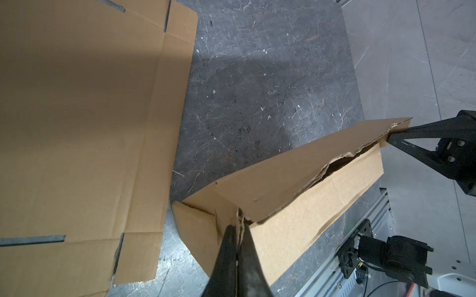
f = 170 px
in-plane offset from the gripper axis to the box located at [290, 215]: right by 4.3 centimeters; down by 2.2 centimeters
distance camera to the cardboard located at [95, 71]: 20.7 centimeters
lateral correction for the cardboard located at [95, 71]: left
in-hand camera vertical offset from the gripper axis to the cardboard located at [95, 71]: up by 6.6 centimeters
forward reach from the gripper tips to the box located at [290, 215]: 3.2 centimeters
